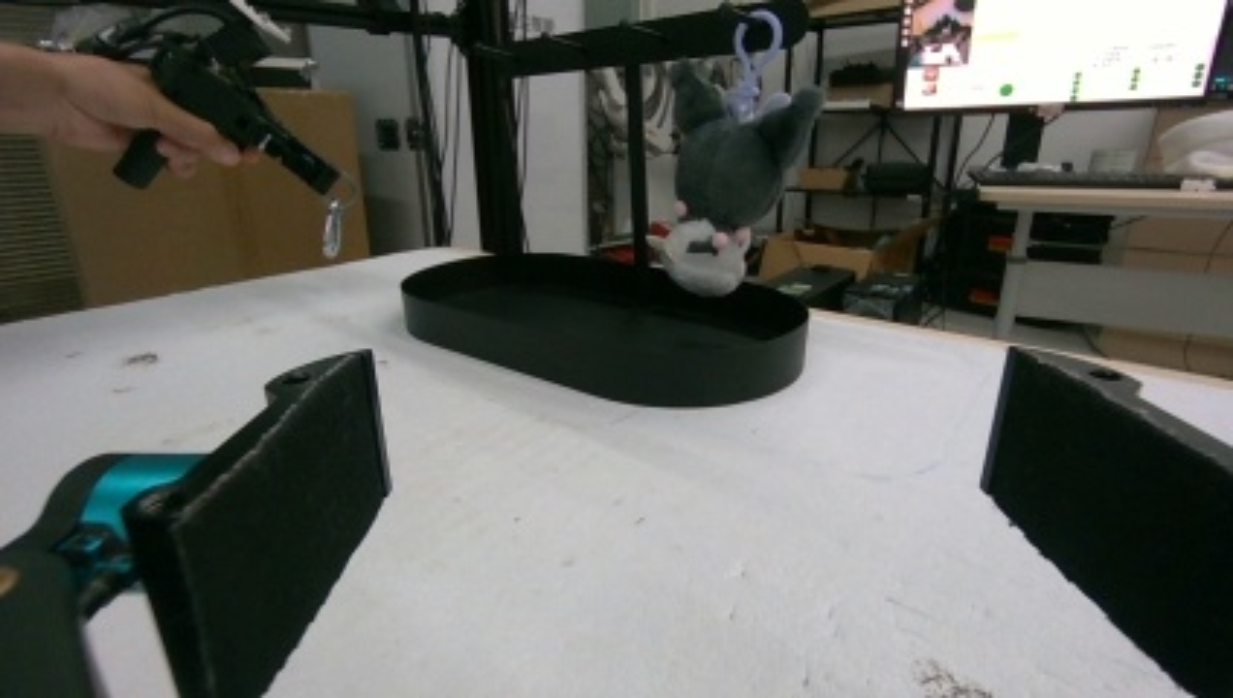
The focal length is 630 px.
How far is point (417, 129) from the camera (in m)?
2.20
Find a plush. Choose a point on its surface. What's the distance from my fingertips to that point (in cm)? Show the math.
Where the fingertips would meet: at (666, 385), depth ≈ 11.2 cm
Plush: at (737, 155), depth ≈ 37.2 cm
Ahead = object depth - fingertip depth = 37.2 - 11.2 = 26.0 cm
Right of the fingertips ≈ 6.2 cm
Down from the fingertips ≈ -12.0 cm
Total distance = √(ahead² + right² + down²) = √(26.0² + 6.2² + (-12.0)²) = 29.3 cm
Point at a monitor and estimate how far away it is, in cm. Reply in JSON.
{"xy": [995, 53], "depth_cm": 141.4}
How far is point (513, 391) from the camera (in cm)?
33.9
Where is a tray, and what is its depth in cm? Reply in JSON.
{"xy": [562, 312], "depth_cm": 47.2}
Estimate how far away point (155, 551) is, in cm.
5.2
